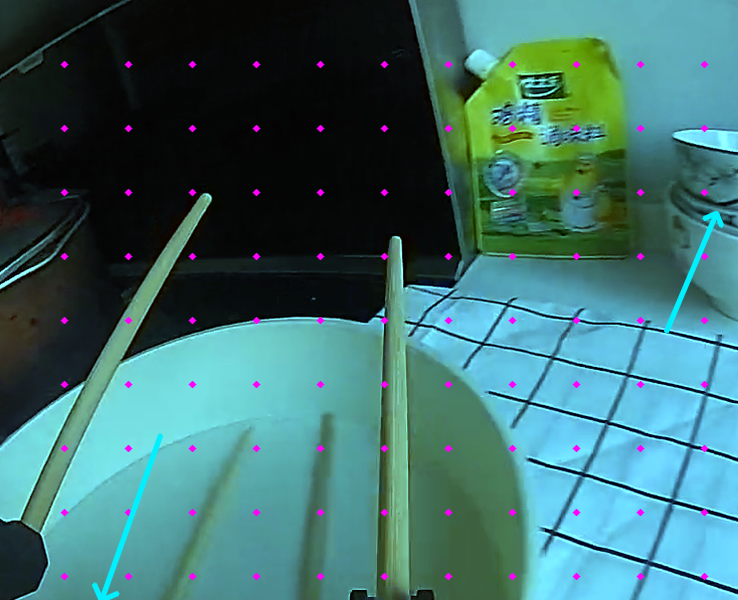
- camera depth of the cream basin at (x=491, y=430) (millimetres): 215
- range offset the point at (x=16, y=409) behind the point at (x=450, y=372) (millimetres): 72
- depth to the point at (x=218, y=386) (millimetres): 330
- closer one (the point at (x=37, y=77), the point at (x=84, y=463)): point at (x=84, y=463)
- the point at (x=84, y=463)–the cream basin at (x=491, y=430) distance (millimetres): 234
